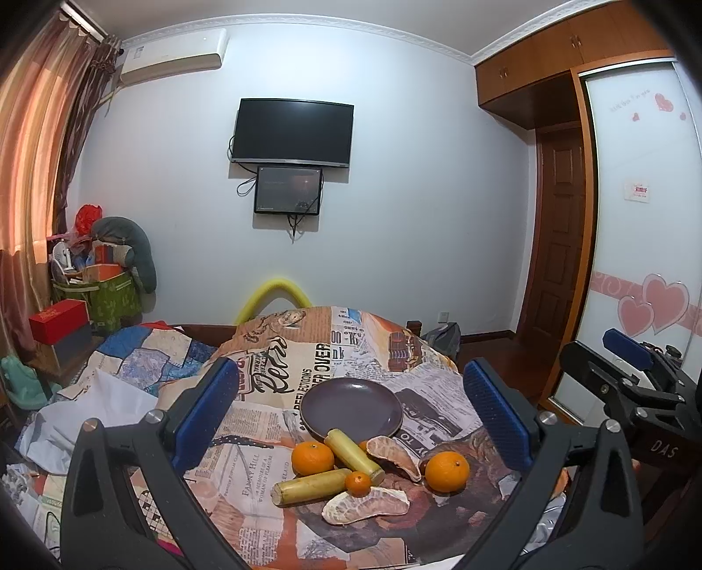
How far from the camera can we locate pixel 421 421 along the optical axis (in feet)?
1.501

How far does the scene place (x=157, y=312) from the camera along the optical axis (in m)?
1.513

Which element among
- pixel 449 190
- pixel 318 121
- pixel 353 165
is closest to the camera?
pixel 318 121

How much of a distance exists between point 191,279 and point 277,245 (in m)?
0.620

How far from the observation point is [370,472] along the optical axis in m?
0.301

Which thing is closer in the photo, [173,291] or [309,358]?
[309,358]

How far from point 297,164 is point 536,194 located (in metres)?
2.028

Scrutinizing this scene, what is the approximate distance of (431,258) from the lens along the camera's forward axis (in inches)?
75.07

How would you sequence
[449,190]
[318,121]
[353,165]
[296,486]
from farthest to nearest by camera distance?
1. [449,190]
2. [353,165]
3. [318,121]
4. [296,486]

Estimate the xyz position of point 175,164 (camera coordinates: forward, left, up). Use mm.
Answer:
(1339, 1127, 758)

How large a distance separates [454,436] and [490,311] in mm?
2063

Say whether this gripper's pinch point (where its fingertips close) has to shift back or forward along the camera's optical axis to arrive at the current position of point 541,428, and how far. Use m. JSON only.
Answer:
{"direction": "back", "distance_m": 0.070}

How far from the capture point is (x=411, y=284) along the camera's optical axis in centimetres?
192.0

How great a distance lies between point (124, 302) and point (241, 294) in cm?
79.2

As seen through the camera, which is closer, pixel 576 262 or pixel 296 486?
pixel 296 486

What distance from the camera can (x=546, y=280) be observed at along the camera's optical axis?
6.093 ft

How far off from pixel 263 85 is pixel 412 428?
1.928 m

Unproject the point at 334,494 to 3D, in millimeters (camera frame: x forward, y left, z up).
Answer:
(284, 24, -289)

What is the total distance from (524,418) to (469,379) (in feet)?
0.120

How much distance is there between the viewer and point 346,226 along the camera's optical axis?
1704mm

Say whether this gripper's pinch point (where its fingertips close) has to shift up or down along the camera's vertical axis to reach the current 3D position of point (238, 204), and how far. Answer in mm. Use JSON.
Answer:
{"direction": "up", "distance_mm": 514}

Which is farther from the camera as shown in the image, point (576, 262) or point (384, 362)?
point (576, 262)

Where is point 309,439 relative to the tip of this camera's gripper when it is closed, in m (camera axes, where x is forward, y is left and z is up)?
(0.266, 0.070, -0.228)

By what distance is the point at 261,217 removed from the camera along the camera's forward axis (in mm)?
1565

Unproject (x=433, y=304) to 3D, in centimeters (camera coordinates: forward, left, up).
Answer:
(201.0, -62.7, -16.3)

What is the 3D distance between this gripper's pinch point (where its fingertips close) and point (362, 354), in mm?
662

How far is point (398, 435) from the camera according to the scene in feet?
1.364
